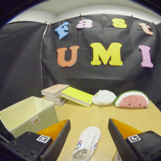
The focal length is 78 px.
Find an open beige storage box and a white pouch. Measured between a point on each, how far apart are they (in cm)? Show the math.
Open beige storage box: at (29, 115), depth ≈ 34.1 cm
White pouch: at (104, 97), depth ≈ 59.1 cm
Offset in the image plane ≈ 49.7 cm
Depth offset = 59.1 - 34.1 = 25.0 cm
Total distance = √(offset in the image plane² + depth offset²) = √(49.7² + 25.0²) = 55.6 cm
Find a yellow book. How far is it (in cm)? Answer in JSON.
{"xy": [77, 96], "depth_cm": 62.7}
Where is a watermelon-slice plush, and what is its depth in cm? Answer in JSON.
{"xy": [132, 99], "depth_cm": 51.9}
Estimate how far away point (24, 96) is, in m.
0.76
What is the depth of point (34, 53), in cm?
81.5
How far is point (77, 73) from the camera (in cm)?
91.6
